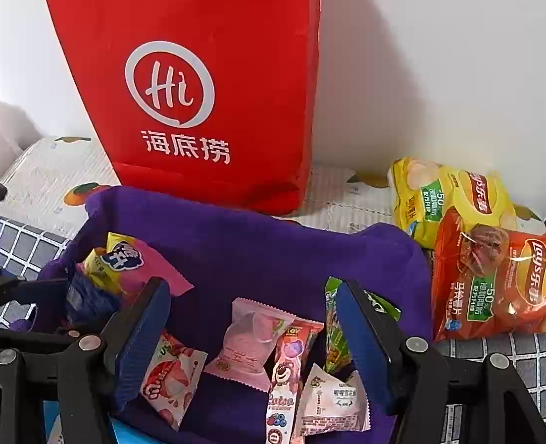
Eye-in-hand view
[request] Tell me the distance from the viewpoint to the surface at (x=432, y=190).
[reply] 28.5 centimeters.
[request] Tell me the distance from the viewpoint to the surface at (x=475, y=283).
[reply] 22.6 centimeters.
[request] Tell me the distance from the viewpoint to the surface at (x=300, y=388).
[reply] 19.9 centimeters.
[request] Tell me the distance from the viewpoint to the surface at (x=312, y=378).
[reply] 19.5 centimeters.
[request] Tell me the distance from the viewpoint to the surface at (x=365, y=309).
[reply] 9.5 centimeters.
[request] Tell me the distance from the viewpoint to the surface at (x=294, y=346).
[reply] 22.3 centimeters.
